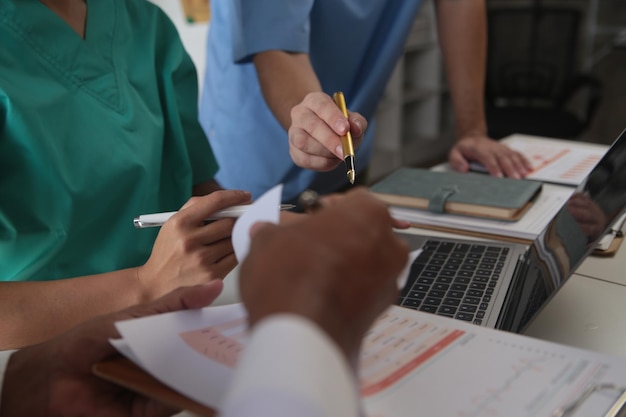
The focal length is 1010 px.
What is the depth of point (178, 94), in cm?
106.1
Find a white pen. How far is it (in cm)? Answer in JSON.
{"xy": [215, 216], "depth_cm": 81.3}
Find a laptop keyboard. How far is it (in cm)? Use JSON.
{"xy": [454, 279], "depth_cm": 88.9}
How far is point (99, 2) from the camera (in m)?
0.974
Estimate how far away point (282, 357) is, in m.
0.532
